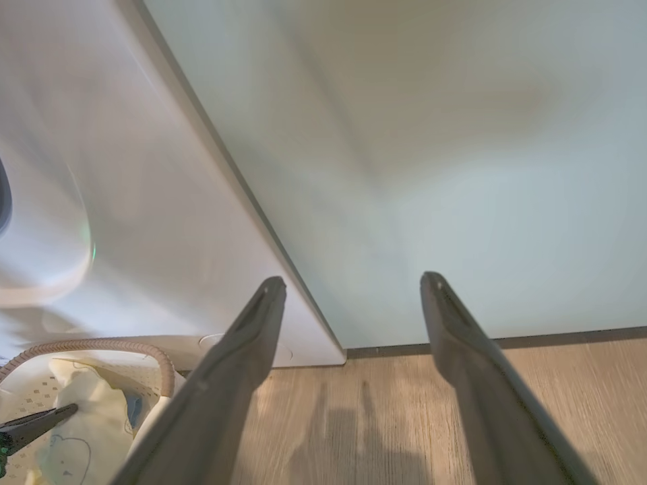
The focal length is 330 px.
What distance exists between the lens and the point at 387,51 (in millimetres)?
137

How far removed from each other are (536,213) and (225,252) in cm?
21.9

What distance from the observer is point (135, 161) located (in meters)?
0.195

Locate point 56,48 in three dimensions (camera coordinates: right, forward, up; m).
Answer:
(-0.118, 0.149, 0.086)

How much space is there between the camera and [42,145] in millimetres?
211

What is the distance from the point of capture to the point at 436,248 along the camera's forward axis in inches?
9.12

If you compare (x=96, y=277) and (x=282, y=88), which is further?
(x=96, y=277)

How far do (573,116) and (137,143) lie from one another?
227mm

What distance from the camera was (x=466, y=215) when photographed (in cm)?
20.5

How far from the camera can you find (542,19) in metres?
0.121

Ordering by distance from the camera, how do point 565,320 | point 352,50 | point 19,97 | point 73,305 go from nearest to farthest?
point 352,50
point 19,97
point 565,320
point 73,305

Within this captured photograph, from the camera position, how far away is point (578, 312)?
0.286m

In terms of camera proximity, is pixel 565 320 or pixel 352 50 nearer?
pixel 352 50

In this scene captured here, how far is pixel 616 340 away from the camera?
1.221ft

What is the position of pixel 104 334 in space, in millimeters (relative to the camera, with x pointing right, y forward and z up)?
(-261, 410, -110)

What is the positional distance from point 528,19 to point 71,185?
0.272 m

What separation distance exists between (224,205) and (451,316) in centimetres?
17.1
